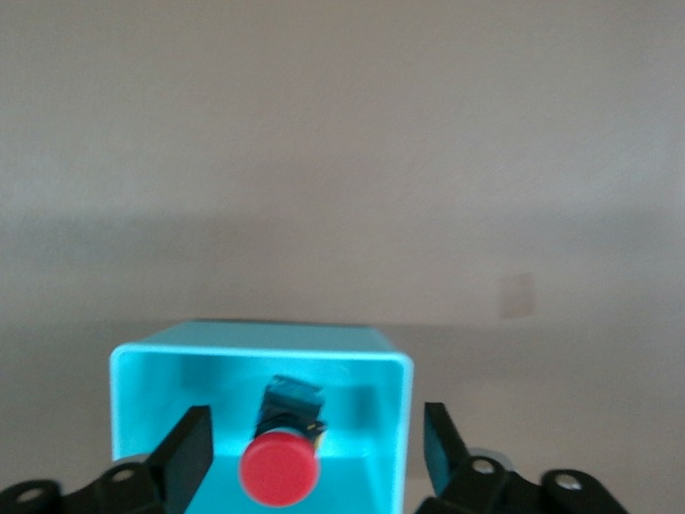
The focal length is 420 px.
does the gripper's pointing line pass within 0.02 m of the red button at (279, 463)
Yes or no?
No
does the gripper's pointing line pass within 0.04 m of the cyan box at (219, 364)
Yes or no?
No
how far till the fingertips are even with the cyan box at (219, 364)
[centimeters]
~10.0 cm
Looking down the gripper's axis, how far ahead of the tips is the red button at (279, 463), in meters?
~0.026 m
